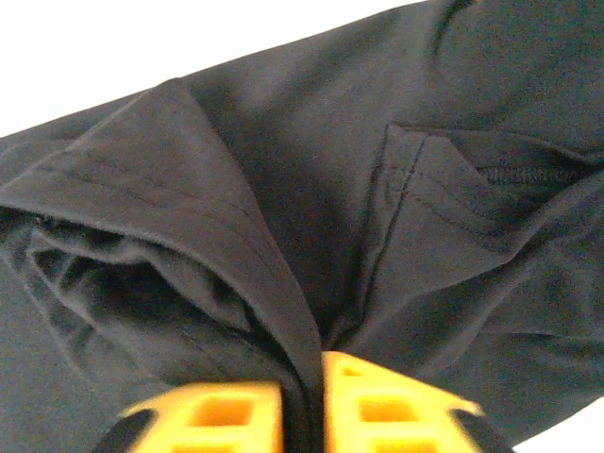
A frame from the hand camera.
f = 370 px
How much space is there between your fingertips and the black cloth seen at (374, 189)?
It's 2.6 in.
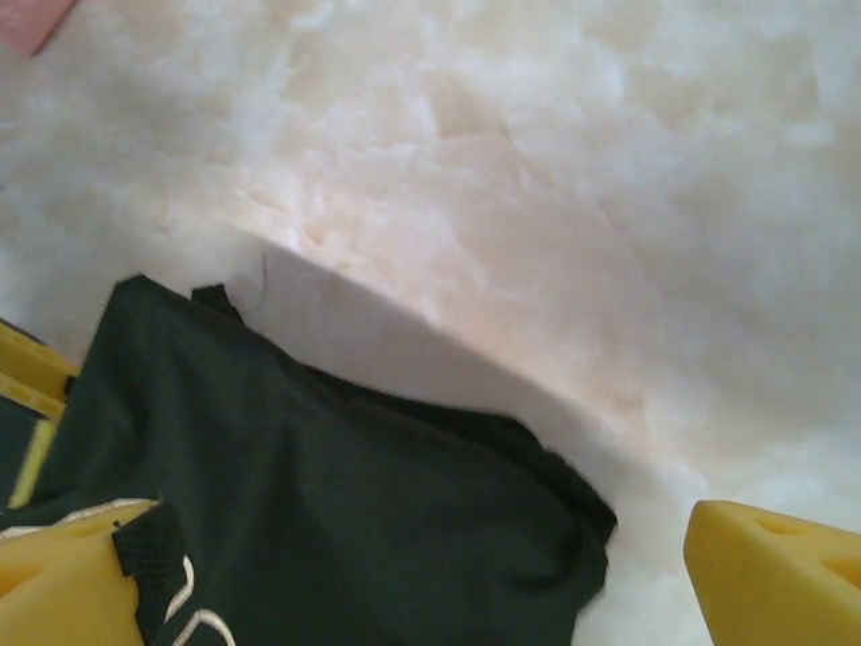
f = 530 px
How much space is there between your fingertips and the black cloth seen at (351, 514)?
It's 3.5 in.
